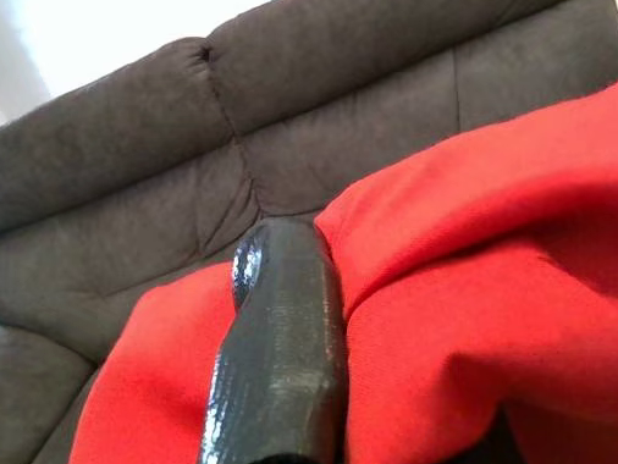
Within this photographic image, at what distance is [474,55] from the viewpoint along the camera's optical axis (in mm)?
865

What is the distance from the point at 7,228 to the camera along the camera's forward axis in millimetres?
1037

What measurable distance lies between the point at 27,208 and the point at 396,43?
31.63 inches

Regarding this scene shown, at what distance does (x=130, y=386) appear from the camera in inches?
3.62

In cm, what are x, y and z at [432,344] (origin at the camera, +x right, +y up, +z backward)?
(1.4, -1.3, -5.7)

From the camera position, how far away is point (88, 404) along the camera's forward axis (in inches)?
3.67

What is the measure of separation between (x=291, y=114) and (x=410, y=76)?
23.0 centimetres

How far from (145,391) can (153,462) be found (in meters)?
0.013

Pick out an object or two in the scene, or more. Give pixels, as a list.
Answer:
- red fabric (536, 281)

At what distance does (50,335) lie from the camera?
103.4 cm

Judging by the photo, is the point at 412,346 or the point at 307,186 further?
the point at 307,186

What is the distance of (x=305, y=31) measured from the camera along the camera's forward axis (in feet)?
2.814

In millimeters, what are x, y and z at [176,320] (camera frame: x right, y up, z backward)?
(-28, -18, -103)

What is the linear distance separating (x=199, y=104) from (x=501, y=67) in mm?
551

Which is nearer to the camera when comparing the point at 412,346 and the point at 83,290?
the point at 412,346

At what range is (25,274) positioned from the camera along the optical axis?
102.2 centimetres

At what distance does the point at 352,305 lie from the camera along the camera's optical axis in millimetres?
65

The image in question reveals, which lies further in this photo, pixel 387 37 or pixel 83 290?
pixel 83 290
